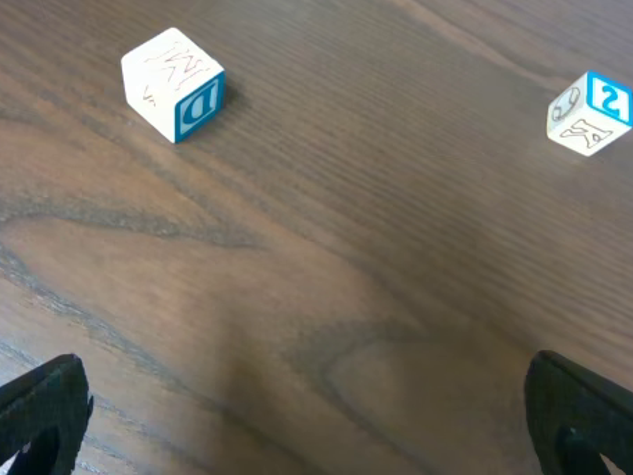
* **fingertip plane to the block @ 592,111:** 0.170 m
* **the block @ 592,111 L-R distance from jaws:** Right: 0.154 m
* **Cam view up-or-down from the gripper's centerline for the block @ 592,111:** Up
